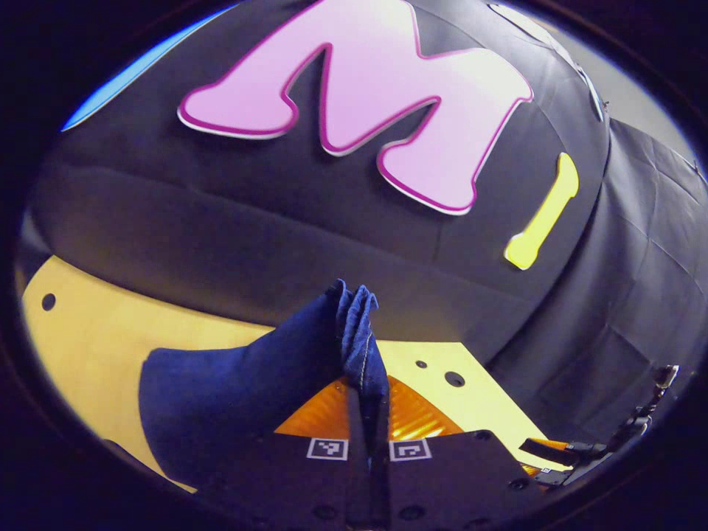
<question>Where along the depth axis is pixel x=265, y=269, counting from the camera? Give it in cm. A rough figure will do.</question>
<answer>From the viewpoint of this photo, pixel x=265, y=269 is 29 cm away.</answer>
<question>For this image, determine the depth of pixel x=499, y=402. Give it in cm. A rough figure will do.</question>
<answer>As far as I can tell, pixel x=499, y=402 is 35 cm from the camera.</answer>
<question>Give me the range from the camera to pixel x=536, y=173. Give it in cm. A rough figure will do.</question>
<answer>Relative to the camera, pixel x=536, y=173 sits at a depth of 29 cm.</answer>
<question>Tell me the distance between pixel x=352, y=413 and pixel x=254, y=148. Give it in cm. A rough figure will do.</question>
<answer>Measured in 3D, the distance from pixel x=352, y=413 to pixel x=254, y=148 is 26 cm.</answer>
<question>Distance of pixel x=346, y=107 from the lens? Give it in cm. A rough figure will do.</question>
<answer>Looking through the camera, pixel x=346, y=107 is about 18 cm away.</answer>
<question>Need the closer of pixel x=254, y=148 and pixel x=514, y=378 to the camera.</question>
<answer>Comparing how far pixel x=254, y=148 and pixel x=514, y=378 are from the camera, the nearer is pixel x=254, y=148.</answer>
